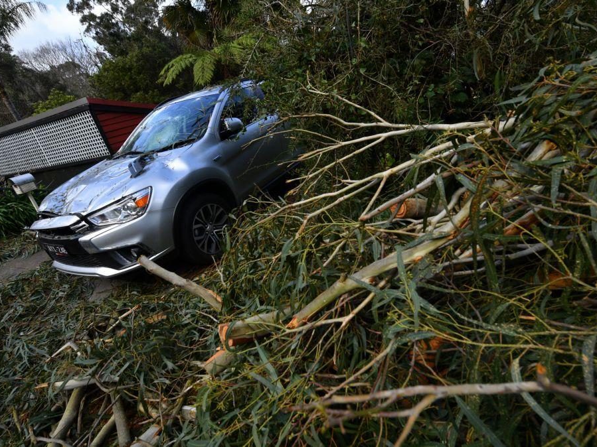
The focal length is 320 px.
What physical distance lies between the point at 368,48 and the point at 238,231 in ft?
6.21

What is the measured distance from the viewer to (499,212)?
1054 millimetres

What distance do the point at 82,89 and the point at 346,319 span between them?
4722cm

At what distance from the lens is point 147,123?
15.4ft

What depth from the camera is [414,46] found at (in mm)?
2670

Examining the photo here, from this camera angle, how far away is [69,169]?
9.25 metres

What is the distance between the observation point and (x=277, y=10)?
3170 millimetres

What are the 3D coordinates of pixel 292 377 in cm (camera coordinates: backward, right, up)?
(-124, -2, -58)

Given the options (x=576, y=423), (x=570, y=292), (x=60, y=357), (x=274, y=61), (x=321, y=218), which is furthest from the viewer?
(x=274, y=61)

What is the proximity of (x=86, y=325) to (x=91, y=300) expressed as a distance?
0.88 meters

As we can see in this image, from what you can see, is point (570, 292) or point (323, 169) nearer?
point (570, 292)

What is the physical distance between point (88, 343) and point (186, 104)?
3236mm

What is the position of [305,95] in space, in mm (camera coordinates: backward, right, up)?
(-2962, 69, 1165)

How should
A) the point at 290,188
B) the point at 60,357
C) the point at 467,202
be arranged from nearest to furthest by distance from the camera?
the point at 467,202 → the point at 60,357 → the point at 290,188

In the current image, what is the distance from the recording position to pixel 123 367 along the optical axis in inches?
79.3

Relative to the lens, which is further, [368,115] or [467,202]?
[368,115]

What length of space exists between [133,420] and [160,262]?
5.29ft

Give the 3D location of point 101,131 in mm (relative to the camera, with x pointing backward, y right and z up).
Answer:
(-8393, -4994, 2332)

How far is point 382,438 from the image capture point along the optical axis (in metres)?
1.06

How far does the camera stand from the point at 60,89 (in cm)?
3270

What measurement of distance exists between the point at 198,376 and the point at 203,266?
6.79 ft

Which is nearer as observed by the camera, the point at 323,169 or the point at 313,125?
the point at 323,169

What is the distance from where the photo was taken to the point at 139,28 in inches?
993
